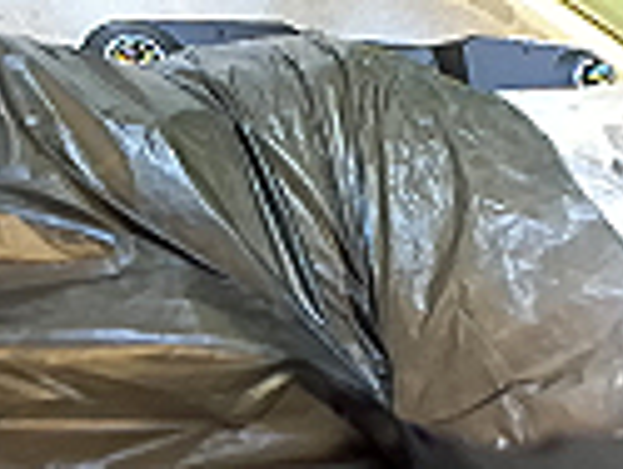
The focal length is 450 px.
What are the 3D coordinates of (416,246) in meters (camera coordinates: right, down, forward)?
(0.030, 0.004, 0.128)

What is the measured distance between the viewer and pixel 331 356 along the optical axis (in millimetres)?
122

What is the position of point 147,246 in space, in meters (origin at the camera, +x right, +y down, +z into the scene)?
(-0.047, 0.004, 0.127)

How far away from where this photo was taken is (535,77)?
1.903ft

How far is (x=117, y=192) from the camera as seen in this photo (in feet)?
0.414

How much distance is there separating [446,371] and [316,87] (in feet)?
0.316

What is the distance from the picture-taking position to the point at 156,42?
0.434 m

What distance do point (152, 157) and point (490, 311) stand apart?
0.341ft

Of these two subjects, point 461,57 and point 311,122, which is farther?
point 461,57

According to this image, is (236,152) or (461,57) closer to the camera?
(236,152)

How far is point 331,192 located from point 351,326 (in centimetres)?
4.0

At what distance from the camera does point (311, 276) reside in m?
0.121

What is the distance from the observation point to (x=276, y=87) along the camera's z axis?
14.8cm

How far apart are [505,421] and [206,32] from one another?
0.489m

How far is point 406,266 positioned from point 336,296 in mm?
21

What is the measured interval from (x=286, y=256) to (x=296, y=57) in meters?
0.078

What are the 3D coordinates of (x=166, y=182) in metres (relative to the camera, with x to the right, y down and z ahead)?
(-0.041, -0.015, 0.127)

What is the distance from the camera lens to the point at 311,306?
121 mm

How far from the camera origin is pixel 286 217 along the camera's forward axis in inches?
5.03

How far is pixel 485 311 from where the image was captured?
0.400 ft

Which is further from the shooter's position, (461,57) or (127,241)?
(461,57)
